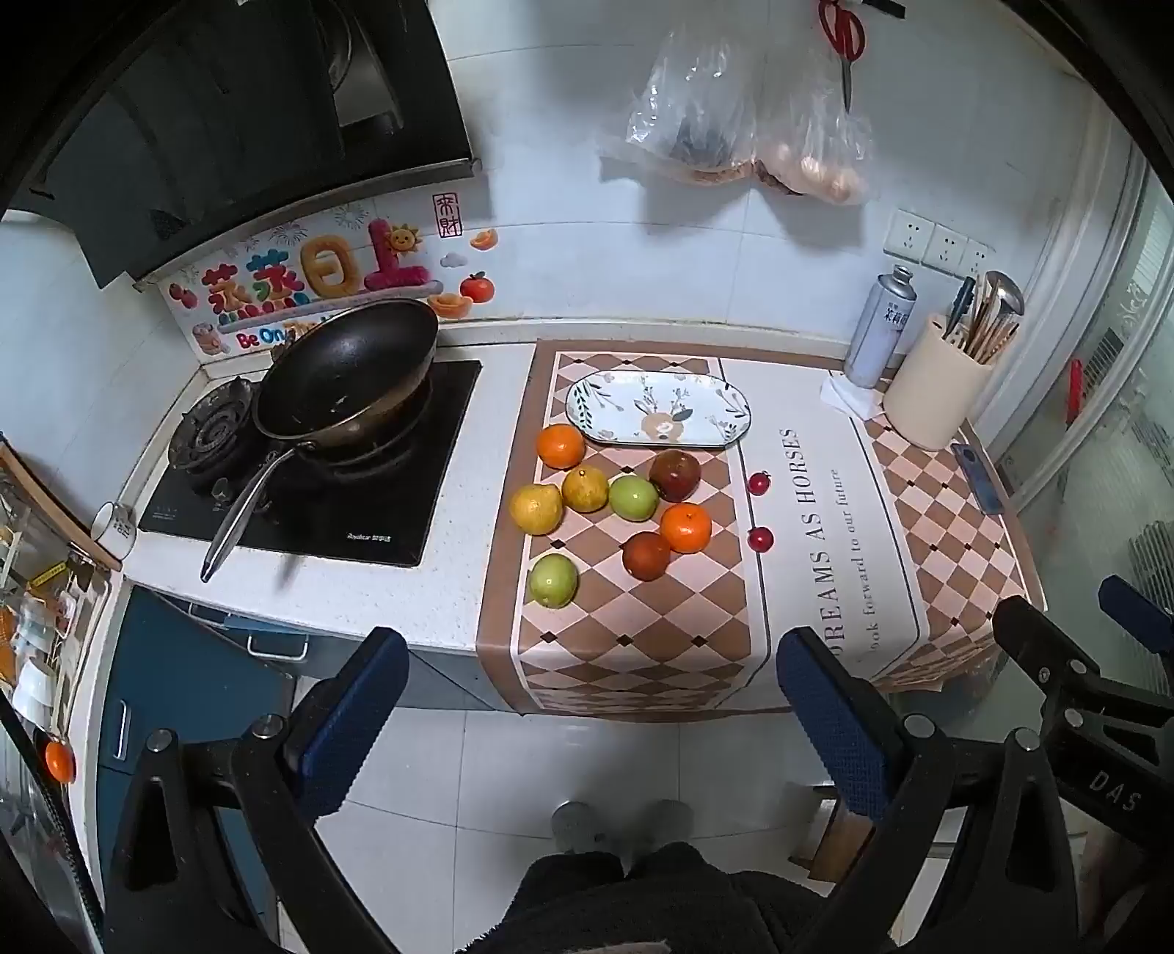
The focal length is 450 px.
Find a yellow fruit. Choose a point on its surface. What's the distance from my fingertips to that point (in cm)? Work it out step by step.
Where the fingertips would meet: pixel (589, 616), depth ~ 13.1 cm
Yellow fruit: pixel (536, 505), depth ~ 52.6 cm
Forward = object depth - fingertip depth = 52.6 - 13.1 = 39.5 cm
Right of the fingertips ~ -6.3 cm
Down from the fingertips ~ -2.7 cm
Distance = sqrt(forward**2 + right**2 + down**2) = sqrt(39.5**2 + (-6.3)**2 + (-2.7)**2) = 40.1 cm
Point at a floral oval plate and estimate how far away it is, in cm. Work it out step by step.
Position in the image: (679, 409)
Edges: (565, 404), (749, 412)
Span in the image = sqrt((749 - 565)**2 + (412 - 404)**2) = 184 px
Actual span ~ 28.1 cm
Depth = focal length * actual span / span in the image = 450 * 28.1 / 184 = 68.7 cm
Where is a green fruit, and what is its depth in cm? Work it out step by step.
Position in the image: (552, 581)
Edges: (544, 606), (561, 555)
Span in the image = sqrt((561 - 544)**2 + (606 - 555)**2) = 54 px
Actual span ~ 5.9 cm
Depth = focal length * actual span / span in the image = 450 * 5.9 / 54 = 49.2 cm
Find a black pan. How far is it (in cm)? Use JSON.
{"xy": [336, 389], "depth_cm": 64.8}
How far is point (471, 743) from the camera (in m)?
1.086
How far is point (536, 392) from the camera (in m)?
0.717
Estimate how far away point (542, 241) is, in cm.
64.6
